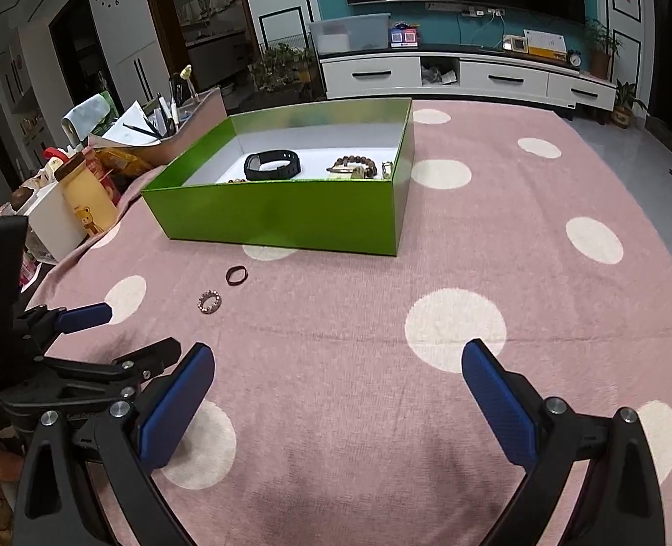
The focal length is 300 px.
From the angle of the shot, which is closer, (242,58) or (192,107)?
(192,107)

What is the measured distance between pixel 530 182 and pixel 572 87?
1873mm

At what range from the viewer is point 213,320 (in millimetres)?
237

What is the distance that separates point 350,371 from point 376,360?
0.018 metres

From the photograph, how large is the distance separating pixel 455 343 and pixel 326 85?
6.168 feet

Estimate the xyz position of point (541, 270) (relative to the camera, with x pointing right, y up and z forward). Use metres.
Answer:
(0.171, 0.000, 0.210)

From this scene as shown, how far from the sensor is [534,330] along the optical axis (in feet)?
0.585

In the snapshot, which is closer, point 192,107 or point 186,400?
point 186,400

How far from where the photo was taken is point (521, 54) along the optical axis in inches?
48.90

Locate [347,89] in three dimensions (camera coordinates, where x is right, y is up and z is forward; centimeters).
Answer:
(7.0, 113.4, 162.4)

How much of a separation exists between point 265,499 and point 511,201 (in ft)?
1.102

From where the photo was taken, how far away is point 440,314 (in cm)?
20.5

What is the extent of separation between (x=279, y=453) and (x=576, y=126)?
87.07 inches

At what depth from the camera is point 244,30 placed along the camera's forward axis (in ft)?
9.249

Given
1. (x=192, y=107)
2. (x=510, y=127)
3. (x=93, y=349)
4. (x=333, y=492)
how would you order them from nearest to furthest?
(x=333, y=492) < (x=93, y=349) < (x=510, y=127) < (x=192, y=107)

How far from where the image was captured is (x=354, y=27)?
51.87 inches

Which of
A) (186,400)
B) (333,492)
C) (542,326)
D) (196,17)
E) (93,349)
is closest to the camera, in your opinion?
(186,400)

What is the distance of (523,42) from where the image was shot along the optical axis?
1.243m

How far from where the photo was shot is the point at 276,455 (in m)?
0.158

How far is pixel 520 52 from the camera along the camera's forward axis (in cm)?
128.1

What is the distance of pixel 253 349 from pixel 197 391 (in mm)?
117

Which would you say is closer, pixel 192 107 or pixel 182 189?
pixel 182 189

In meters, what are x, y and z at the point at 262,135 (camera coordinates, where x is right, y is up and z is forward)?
(-0.113, 0.206, 0.412)
